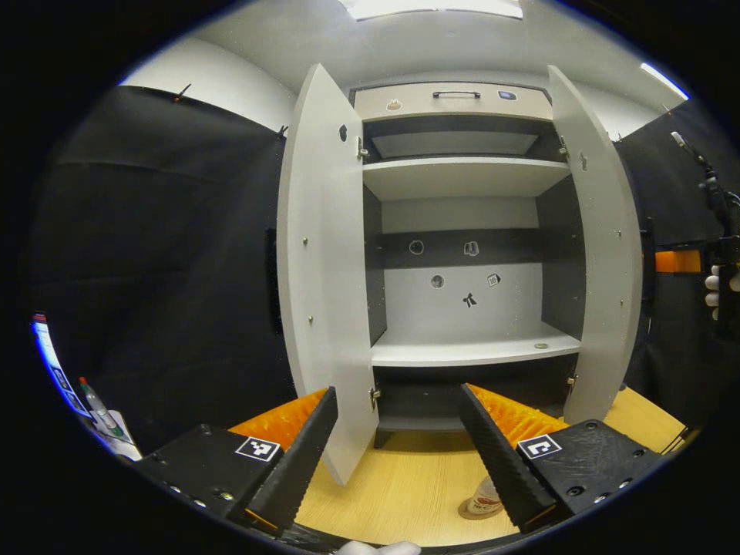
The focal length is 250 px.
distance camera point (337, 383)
30.2 centimeters
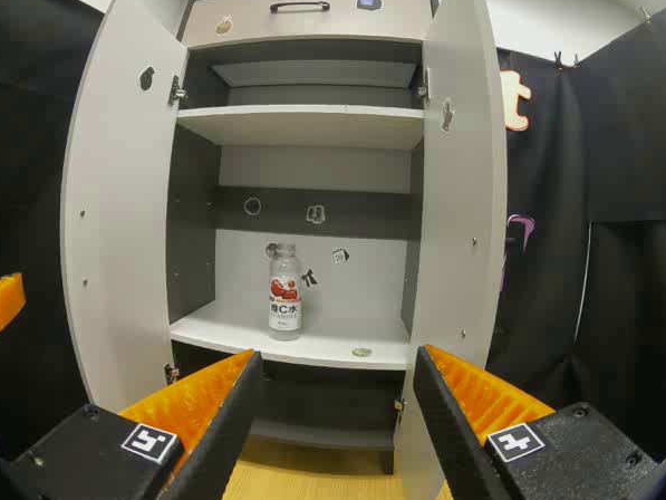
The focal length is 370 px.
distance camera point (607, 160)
98.8 centimeters
